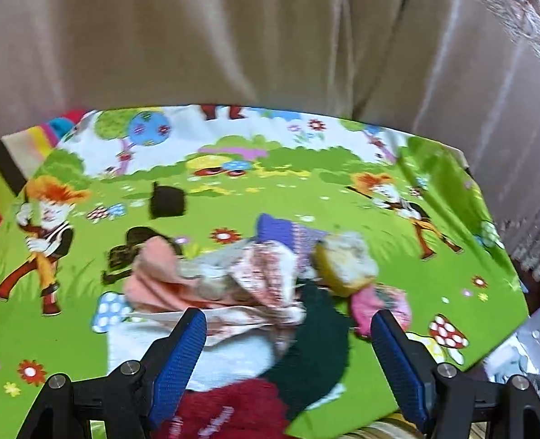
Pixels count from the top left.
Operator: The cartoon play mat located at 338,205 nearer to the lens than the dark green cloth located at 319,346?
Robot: no
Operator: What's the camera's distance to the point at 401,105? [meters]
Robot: Close to 0.641 m.
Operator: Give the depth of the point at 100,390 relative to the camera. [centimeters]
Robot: Depth: 6.2 cm.
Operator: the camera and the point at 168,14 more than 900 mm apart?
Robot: no
